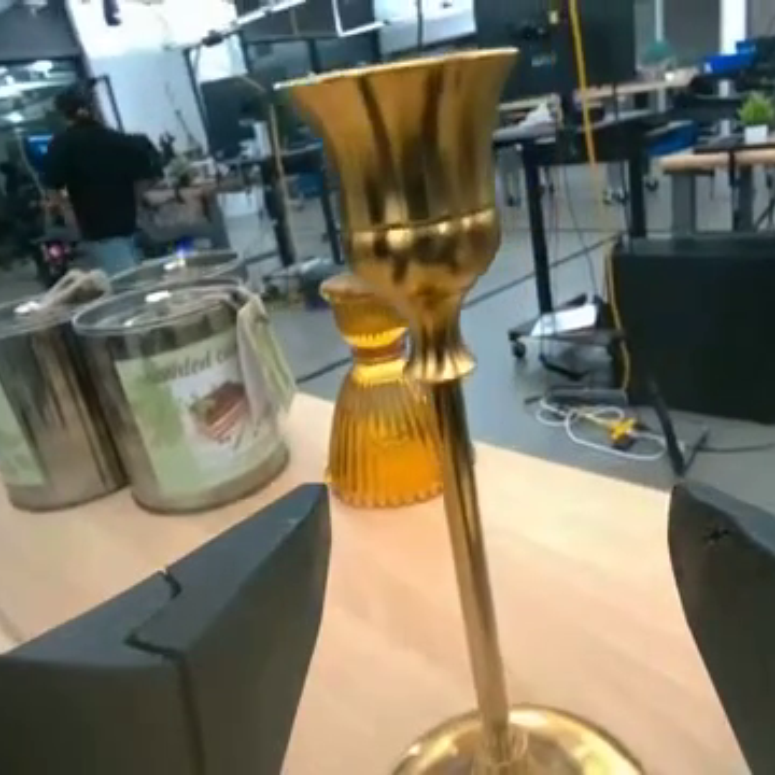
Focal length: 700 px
- The brass candle stick holder seen at 427,323 left of the gripper? Yes or no?
- Yes.
- Could you tell me how far to the left or right the amber holder seen at 379,420 is from the fingers? [metres]
- Left by 0.036 metres.
- Compute the distance along the gripper's forward axis from the finger tips to the amber holder seen at 379,420. [metres]
- 0.182 metres.
